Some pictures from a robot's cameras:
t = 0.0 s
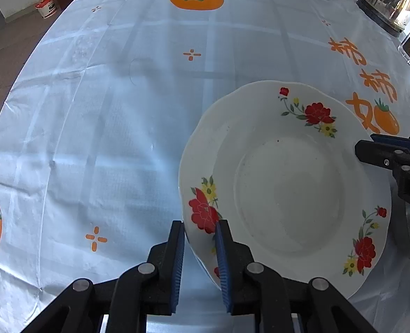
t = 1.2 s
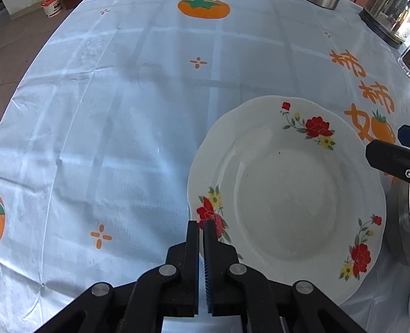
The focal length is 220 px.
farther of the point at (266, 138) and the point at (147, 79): the point at (147, 79)
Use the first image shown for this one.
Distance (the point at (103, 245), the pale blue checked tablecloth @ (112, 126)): 113 mm
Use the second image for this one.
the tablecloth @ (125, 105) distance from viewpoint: 214 mm
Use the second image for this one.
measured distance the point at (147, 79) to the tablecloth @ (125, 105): 41 mm
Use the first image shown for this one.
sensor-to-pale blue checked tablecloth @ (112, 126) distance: 193 mm
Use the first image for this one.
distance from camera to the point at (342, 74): 235 mm
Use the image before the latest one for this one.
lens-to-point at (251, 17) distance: 265 mm
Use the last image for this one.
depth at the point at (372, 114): 238 mm
